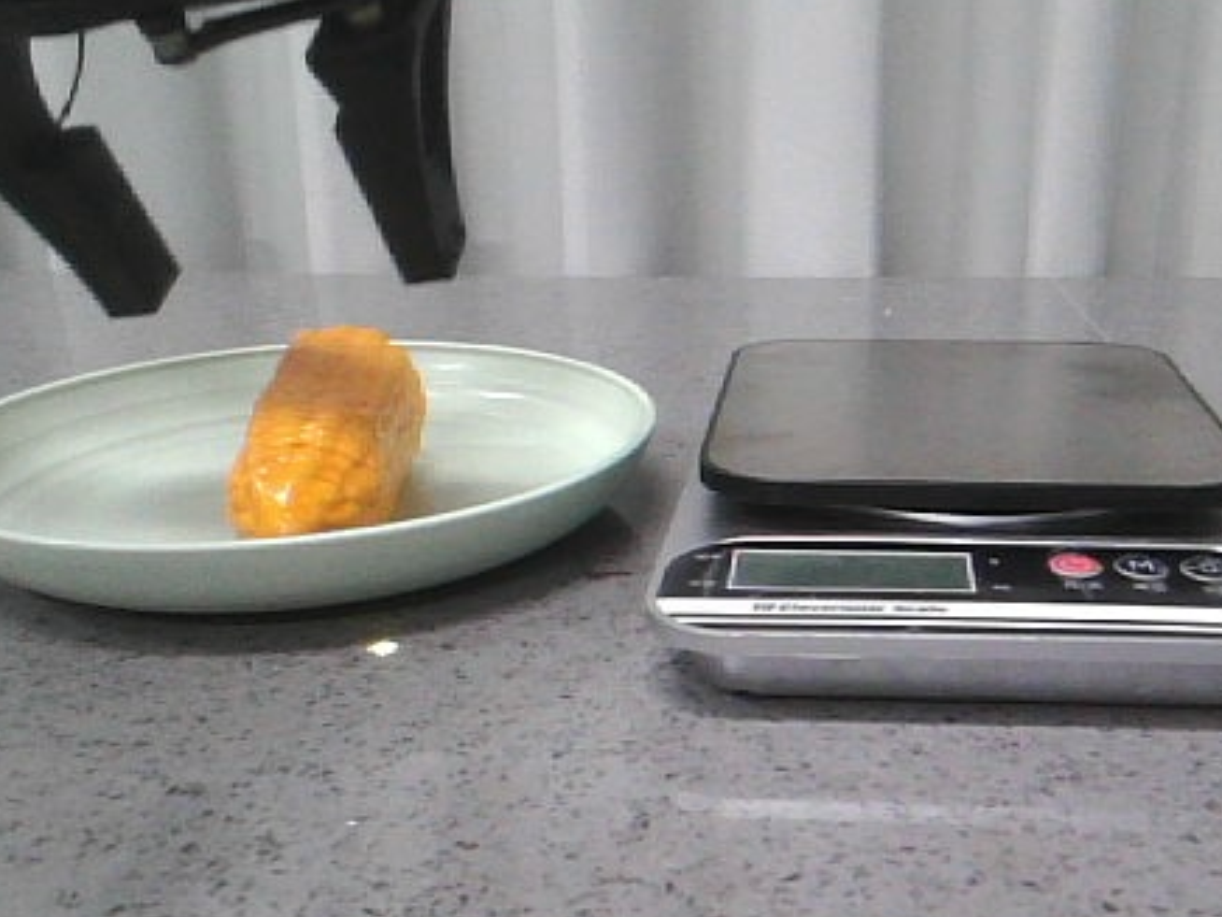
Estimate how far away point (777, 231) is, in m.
0.766
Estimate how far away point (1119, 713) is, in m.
0.289
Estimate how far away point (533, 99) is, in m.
0.789
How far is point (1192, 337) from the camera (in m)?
0.843
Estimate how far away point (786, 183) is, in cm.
75.4
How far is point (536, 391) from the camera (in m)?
0.465
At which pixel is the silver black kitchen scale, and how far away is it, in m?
(937, 506), 0.323 m
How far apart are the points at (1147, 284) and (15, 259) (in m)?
0.691
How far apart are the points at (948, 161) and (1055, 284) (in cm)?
11.6
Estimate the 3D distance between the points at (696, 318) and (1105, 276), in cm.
24.6
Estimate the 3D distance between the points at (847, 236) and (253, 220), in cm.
36.8
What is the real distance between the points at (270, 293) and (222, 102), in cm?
11.1
